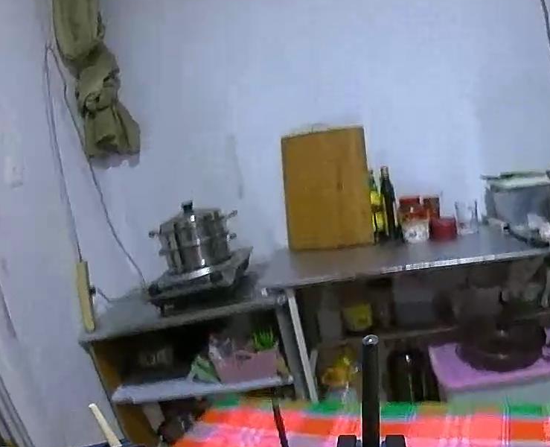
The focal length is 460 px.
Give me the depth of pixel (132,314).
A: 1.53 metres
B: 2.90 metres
A
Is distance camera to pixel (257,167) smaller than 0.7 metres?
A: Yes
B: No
B
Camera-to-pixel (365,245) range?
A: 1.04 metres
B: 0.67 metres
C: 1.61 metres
C
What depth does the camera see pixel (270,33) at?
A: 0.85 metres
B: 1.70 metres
B
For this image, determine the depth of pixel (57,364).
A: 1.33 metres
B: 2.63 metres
A
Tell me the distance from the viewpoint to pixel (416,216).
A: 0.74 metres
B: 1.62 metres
B
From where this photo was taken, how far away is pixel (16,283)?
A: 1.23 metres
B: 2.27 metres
A
